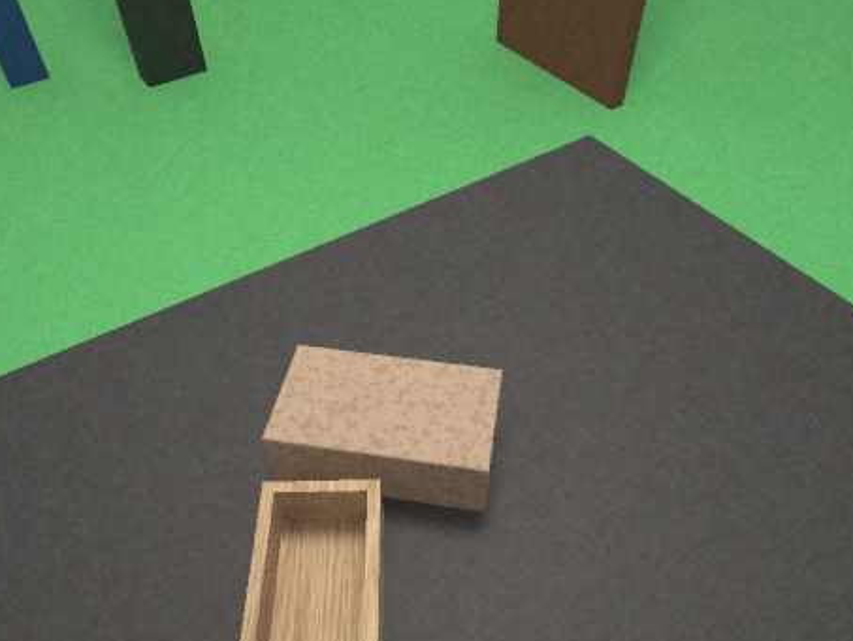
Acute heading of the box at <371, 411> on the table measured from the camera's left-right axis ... 10 degrees
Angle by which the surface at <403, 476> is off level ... 90 degrees
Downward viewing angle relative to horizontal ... 45 degrees
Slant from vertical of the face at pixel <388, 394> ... 90 degrees
